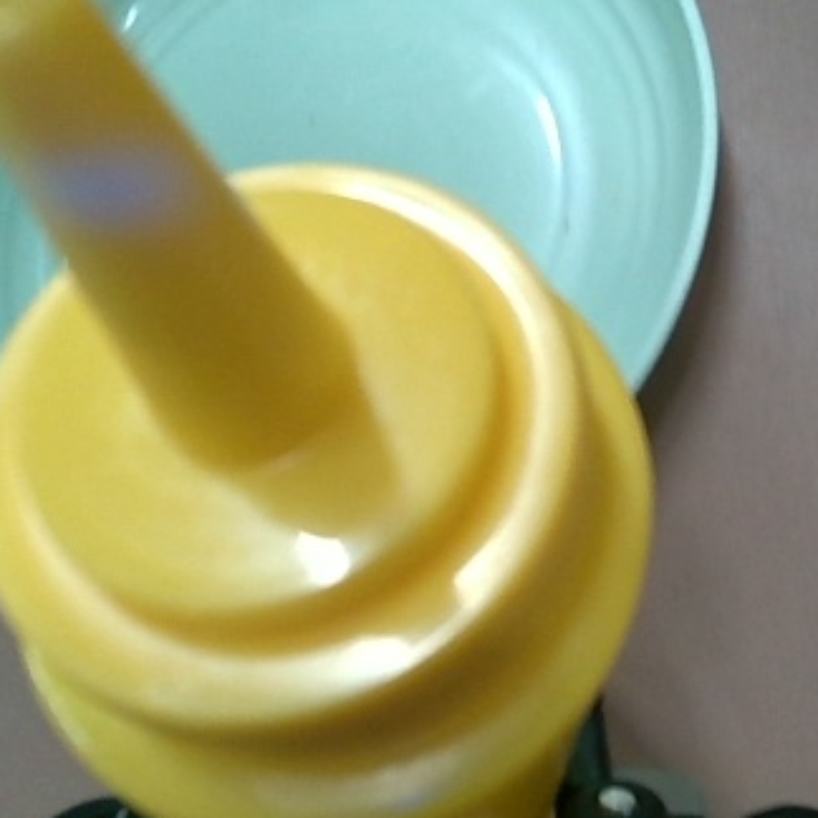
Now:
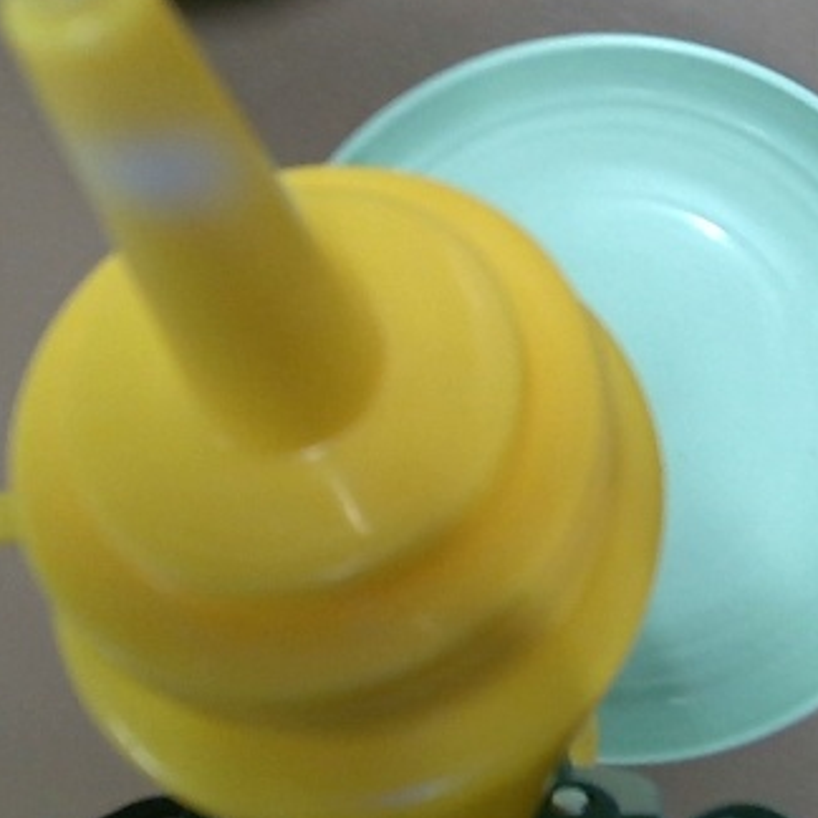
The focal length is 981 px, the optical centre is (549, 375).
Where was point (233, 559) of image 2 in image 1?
moved
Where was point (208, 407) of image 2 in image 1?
moved
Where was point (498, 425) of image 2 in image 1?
moved
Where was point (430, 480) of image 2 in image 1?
moved
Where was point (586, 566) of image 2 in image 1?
moved
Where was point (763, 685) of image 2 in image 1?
hidden
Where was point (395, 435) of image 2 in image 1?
moved
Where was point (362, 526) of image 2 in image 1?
moved
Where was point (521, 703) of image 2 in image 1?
on the gripper
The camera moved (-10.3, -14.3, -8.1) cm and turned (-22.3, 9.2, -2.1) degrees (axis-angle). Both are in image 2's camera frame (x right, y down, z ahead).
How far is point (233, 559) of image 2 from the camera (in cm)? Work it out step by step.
In image 1: it moved, so can't triangulate
Estimated depth ~ 6.7 cm
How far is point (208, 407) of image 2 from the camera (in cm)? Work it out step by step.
In image 1: it moved, so can't triangulate
Estimated depth ~ 6.8 cm
